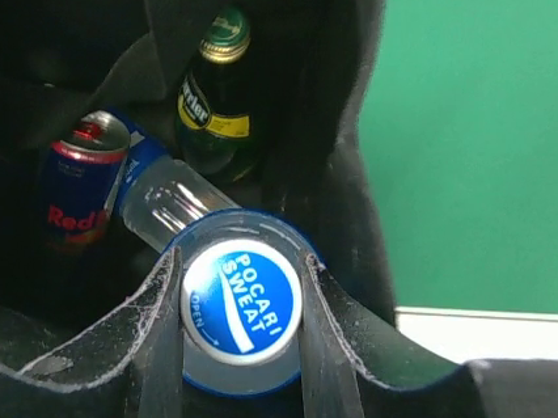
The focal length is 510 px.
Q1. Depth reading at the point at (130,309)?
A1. 10.1 cm

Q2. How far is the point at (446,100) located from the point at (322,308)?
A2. 38.6 cm

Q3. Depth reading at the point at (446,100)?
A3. 44.6 cm

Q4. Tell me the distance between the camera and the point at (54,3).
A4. 22.9 cm

